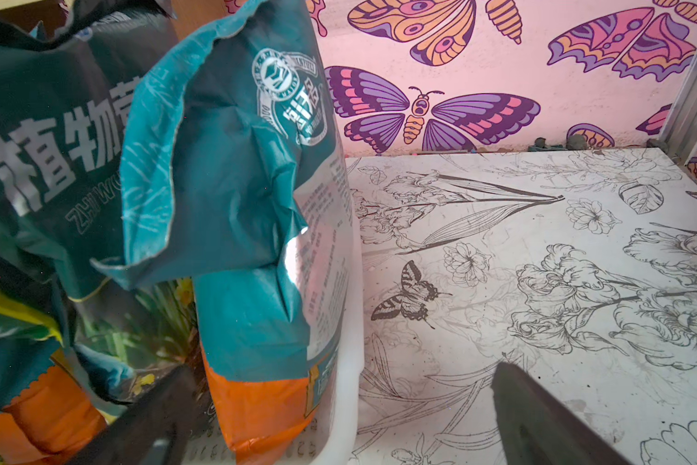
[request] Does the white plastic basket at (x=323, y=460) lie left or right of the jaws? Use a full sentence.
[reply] In the photo, the white plastic basket at (x=323, y=460) is found to the left of the gripper.
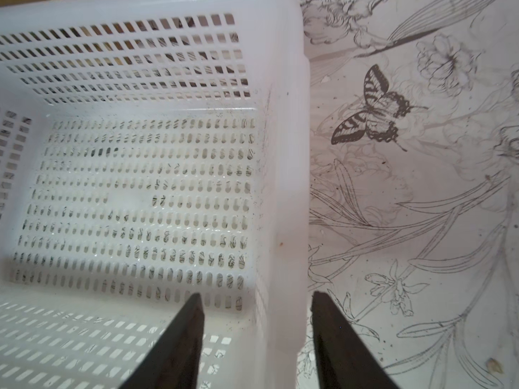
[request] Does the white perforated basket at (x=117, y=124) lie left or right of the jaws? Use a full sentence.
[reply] In the photo, the white perforated basket at (x=117, y=124) is found to the left of the gripper.
